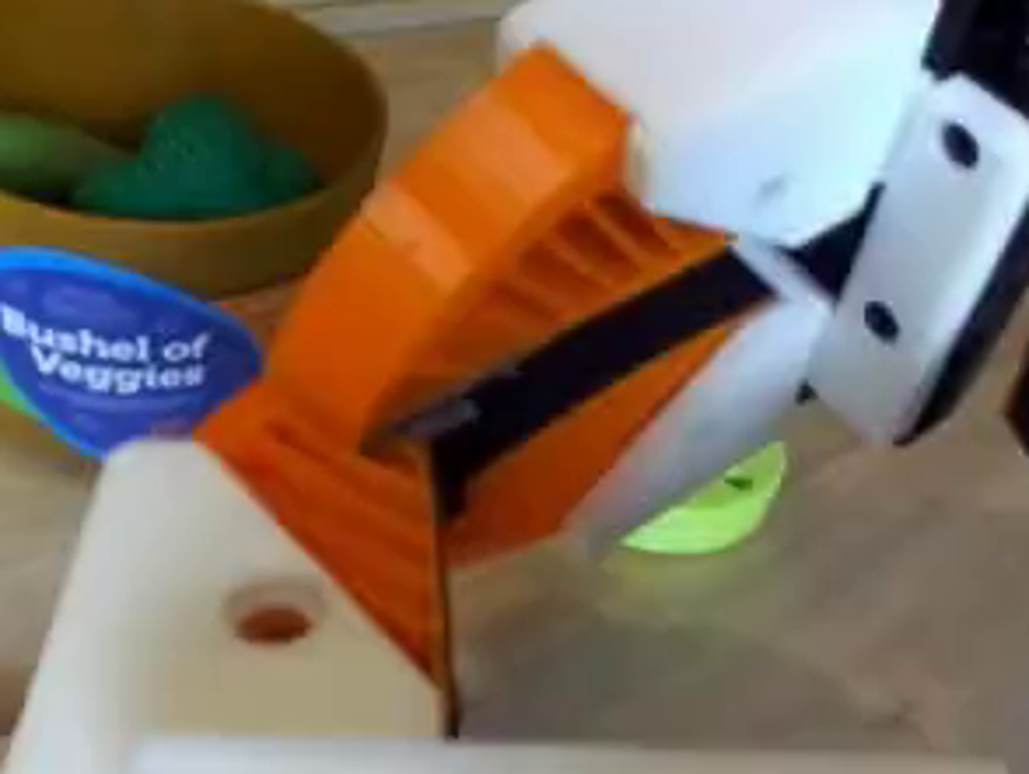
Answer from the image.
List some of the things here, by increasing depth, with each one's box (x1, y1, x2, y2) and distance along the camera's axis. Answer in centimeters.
- green toy vegetable: [74, 95, 318, 221]; 33.4 cm
- yellow-green round object: [623, 441, 788, 557]; 38.6 cm

